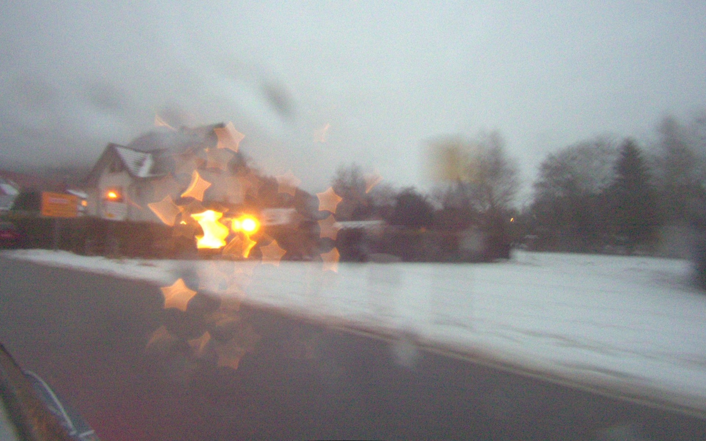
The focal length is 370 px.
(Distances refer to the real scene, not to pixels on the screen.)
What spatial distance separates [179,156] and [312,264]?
15584 millimetres

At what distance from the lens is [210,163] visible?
35020mm

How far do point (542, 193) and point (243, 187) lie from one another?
36.3 meters

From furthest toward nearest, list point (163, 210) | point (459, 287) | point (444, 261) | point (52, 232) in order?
1. point (163, 210)
2. point (444, 261)
3. point (52, 232)
4. point (459, 287)

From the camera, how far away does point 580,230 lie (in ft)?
161

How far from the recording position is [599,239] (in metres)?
45.8

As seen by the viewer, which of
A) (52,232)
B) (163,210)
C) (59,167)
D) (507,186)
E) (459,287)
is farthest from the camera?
(507,186)

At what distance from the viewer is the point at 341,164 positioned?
176 feet

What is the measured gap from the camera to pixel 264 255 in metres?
26.3

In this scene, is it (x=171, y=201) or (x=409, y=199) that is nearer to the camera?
(x=171, y=201)

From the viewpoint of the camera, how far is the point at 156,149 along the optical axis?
34.2 m

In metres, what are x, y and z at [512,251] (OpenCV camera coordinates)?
(12.64, 2.42, 28.19)

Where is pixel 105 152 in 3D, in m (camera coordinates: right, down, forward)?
(-20.36, -5.46, 30.87)

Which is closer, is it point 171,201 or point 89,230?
point 89,230

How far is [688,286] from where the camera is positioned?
19.6 meters

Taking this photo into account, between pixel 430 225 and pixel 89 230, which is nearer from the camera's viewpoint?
pixel 89 230

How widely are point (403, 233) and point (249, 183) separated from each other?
18.7 meters

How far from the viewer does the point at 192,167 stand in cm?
3285

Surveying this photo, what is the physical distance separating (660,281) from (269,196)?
141 feet

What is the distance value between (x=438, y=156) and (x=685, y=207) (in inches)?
1023

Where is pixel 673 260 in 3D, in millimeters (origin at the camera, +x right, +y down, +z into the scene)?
(27674, 3403, 31109)

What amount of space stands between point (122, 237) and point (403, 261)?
18286 mm

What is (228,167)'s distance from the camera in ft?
121
